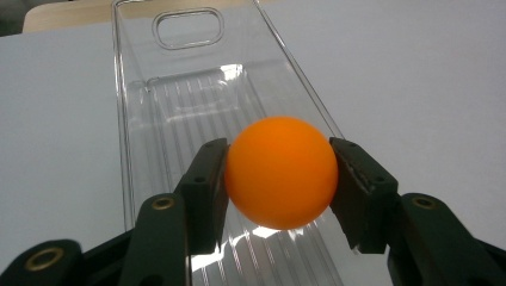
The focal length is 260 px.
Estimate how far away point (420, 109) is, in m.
0.239
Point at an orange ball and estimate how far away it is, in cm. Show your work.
Position in the image: (282, 163)
Endpoints: (224, 173), (337, 173)
Size in the image = 337 − 224 = 113 px
Physical size ≈ 3.4 cm
Distance = focal length × physical size ÷ size in the image = 260 × 3.4 ÷ 113 = 7.8 cm
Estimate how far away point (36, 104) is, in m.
0.218
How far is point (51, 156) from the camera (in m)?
0.193
